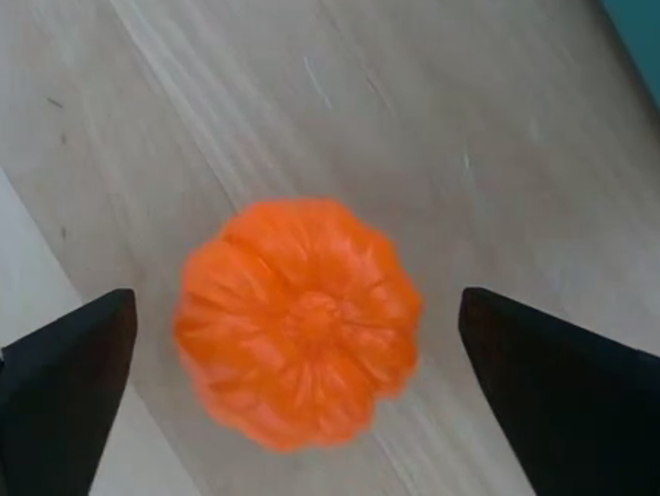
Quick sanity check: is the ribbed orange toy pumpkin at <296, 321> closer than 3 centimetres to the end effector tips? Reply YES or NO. YES
